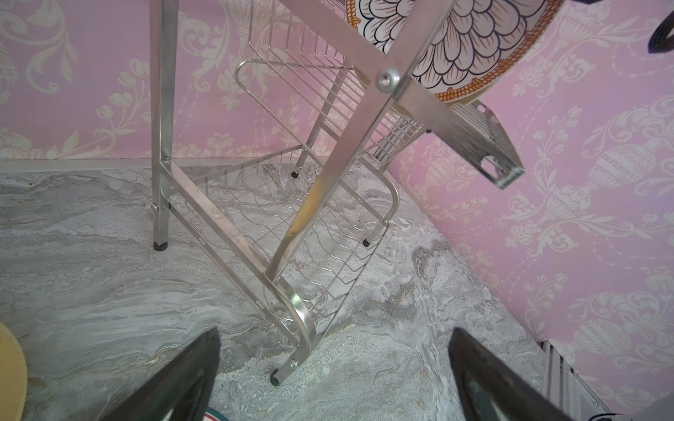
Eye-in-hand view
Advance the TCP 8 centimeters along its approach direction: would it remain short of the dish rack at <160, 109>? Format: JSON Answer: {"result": true}
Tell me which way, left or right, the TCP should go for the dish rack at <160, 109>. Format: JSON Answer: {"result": "left"}
